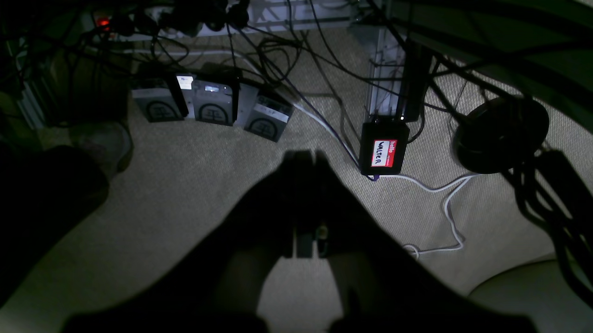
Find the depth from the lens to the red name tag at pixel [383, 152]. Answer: The camera is 579mm from the red name tag at pixel [383, 152].
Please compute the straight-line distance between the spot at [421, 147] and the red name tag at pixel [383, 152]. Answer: 181mm
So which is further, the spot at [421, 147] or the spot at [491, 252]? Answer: The more distant is the spot at [491, 252].
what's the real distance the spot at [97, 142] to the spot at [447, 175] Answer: Roughly 953mm.
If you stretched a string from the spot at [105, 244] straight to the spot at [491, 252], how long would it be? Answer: Just about 1476mm.
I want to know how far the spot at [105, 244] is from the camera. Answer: Around 988mm.
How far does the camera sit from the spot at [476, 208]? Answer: Somewhere near 807mm.
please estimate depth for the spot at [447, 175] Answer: The depth is 739mm.
